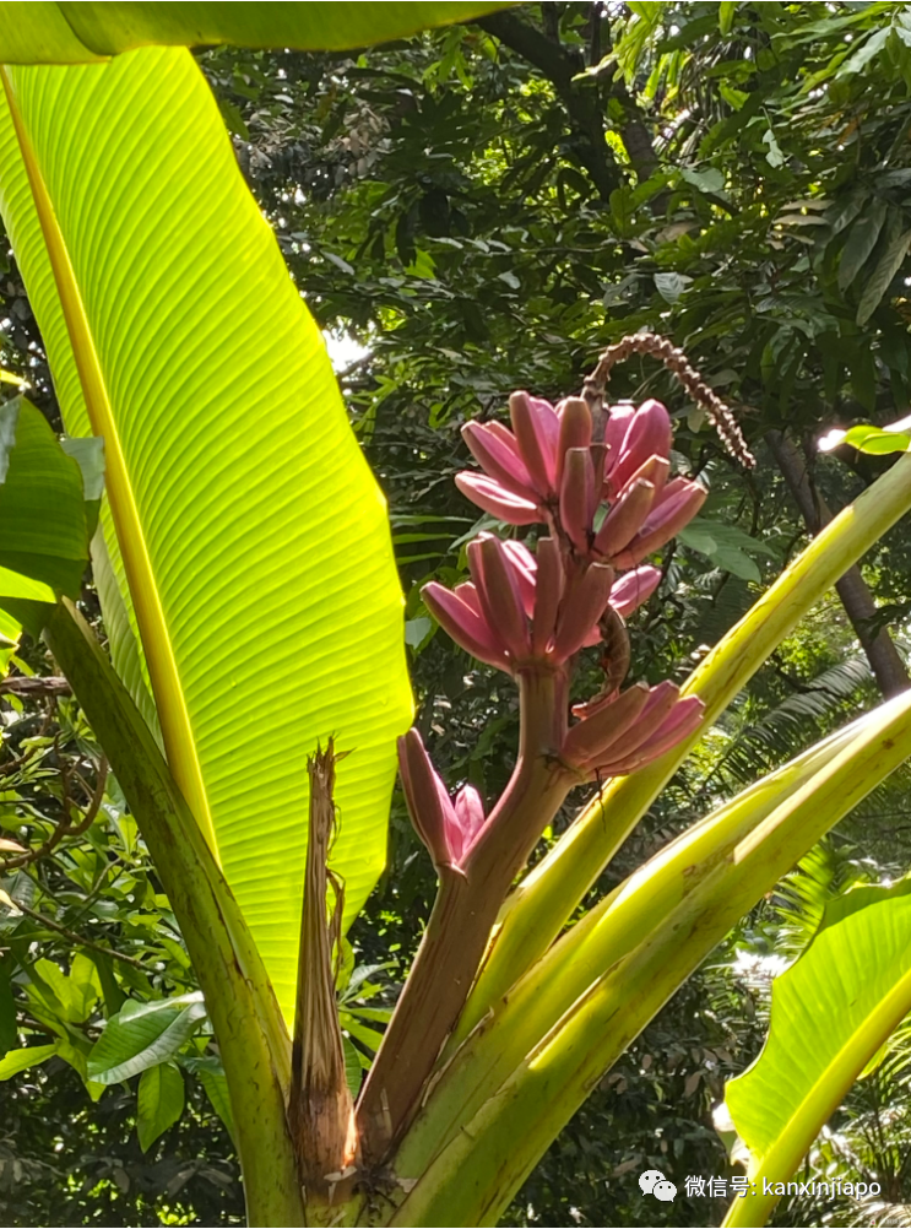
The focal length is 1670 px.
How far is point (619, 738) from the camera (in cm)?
105.8
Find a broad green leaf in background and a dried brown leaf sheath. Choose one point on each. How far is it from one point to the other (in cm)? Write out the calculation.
Broad green leaf in background: at (144, 1037), depth ≈ 175.3 cm
Dried brown leaf sheath: at (318, 1012), depth ≈ 104.0 cm
Offset in the image plane ≈ 31.2 cm
Depth offset = 175.3 - 104.0 = 71.3 cm
Straight-line distance = √(offset in the image plane² + depth offset²) = √(31.2² + 71.3²) = 77.8 cm
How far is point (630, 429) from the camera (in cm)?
113.4
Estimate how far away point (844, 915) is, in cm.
139.6
